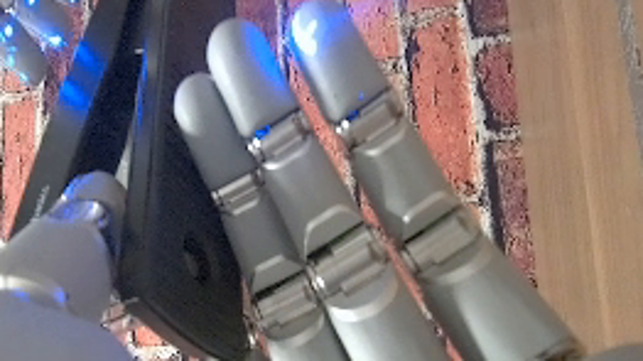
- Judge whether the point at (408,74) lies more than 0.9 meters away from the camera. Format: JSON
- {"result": false}
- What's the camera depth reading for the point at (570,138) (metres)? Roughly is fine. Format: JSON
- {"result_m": 0.46}
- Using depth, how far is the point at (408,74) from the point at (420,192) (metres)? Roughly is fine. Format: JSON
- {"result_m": 0.57}
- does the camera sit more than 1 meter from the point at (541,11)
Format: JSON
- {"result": false}
